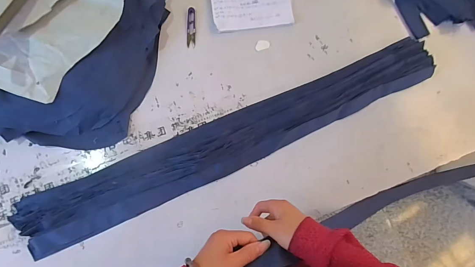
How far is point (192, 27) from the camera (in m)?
0.71
